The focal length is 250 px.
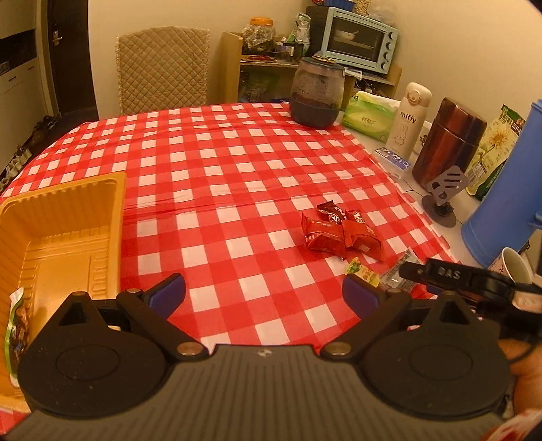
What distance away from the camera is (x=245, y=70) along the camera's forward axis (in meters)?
1.234

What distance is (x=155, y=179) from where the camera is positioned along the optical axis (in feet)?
1.238

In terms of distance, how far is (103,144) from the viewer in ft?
1.442

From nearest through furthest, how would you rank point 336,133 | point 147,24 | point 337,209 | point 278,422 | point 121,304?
point 278,422 → point 121,304 → point 337,209 → point 336,133 → point 147,24

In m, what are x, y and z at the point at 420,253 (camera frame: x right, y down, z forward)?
(0.239, 0.061, 0.327)

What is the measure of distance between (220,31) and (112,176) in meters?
1.209

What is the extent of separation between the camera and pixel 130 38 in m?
0.789

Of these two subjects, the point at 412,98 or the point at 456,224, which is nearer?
the point at 456,224

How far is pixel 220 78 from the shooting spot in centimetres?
120.5

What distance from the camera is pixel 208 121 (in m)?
0.545

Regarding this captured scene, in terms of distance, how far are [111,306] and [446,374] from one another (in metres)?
0.113

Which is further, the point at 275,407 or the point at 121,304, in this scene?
the point at 121,304

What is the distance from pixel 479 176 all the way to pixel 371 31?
1007mm

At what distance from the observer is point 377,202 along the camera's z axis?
39.8 cm

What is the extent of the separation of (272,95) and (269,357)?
5.010ft

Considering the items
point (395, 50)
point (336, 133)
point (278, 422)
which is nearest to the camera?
point (278, 422)

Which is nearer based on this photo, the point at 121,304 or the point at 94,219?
the point at 121,304

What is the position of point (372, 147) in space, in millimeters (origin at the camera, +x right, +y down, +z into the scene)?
(265, -163, 562)

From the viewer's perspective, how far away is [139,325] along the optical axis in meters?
0.070

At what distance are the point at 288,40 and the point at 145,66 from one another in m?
0.757

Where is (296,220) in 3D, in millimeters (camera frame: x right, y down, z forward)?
(45, 9, 348)

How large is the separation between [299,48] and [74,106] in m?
2.838

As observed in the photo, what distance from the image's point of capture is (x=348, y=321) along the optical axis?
0.246 m
